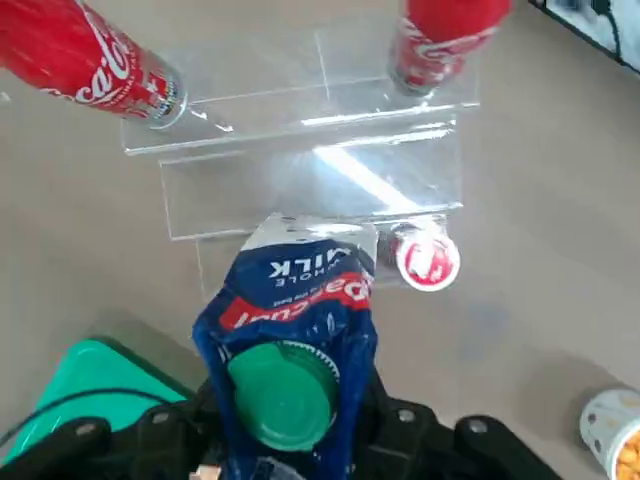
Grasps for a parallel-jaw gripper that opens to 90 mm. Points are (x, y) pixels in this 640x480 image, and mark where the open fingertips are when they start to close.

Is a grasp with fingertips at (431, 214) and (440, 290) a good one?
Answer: Yes

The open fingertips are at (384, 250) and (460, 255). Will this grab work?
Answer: Yes

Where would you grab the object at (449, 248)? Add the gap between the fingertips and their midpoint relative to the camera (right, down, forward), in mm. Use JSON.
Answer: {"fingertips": [[394, 282], [449, 226]], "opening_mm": 77, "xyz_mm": [97, 11, 381]}

